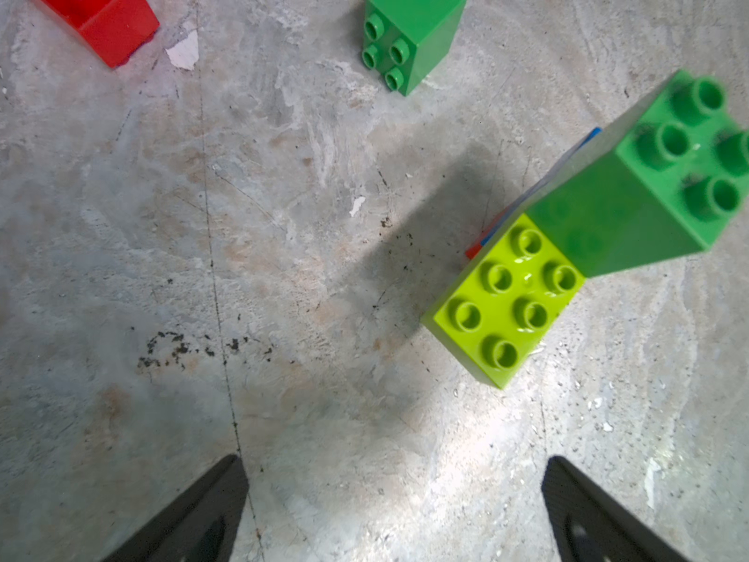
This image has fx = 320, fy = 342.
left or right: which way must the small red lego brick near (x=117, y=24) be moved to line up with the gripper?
right
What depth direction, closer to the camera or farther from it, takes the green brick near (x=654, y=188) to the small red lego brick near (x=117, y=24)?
farther
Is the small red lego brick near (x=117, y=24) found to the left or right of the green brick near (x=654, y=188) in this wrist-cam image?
left
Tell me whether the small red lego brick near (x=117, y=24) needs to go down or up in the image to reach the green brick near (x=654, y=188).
down
